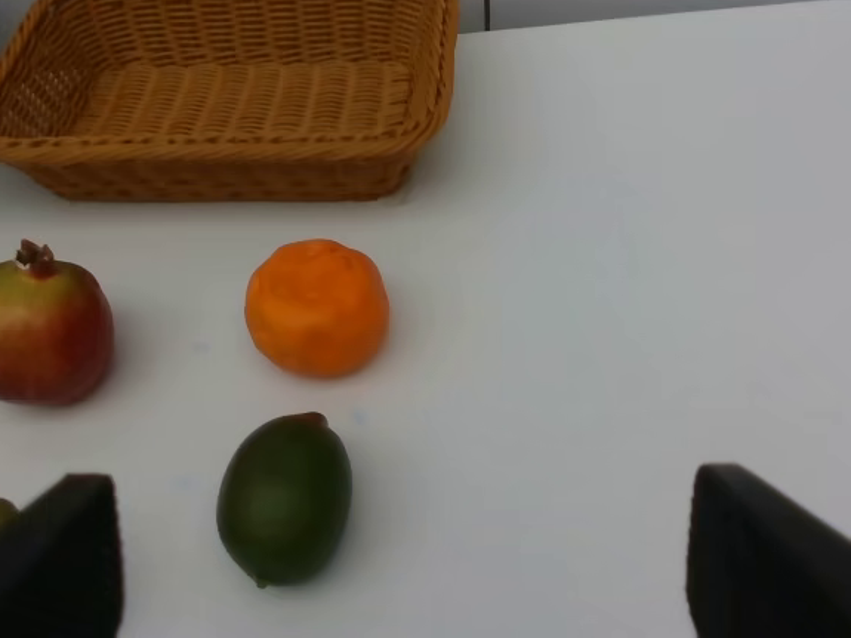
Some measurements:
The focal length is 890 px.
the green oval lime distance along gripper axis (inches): 8.0
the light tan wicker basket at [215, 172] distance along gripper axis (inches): 16.4
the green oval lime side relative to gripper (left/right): left
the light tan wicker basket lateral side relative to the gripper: left
